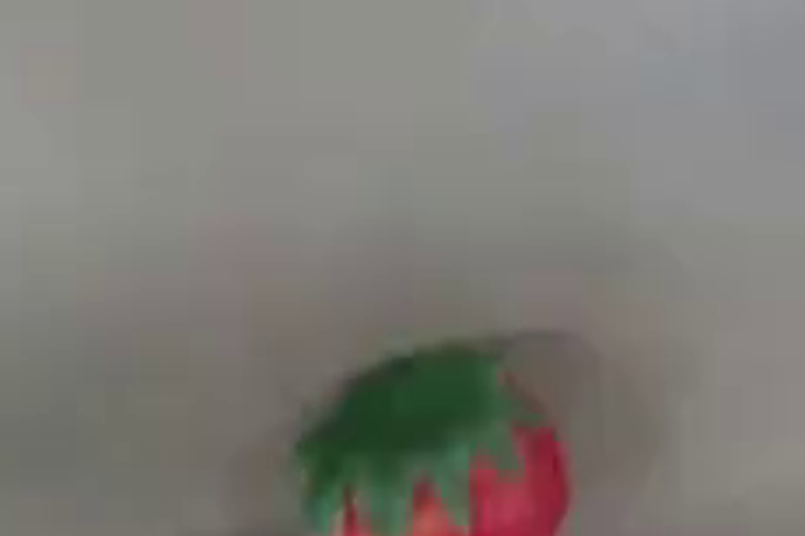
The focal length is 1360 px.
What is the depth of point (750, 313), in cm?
16.9
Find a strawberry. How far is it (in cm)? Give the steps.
Position in the image: (435, 467)
Edge pixels: (302, 505), (564, 484)
Apparent size = √((564 − 302)² + (505 − 484)²) = 263 px
Real size ≈ 3.0 cm
Depth = focal length × real size / apparent size = 1360 × 3.0 / 263 = 15.5 cm
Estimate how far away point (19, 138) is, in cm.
16.8
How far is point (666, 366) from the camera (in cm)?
17.0
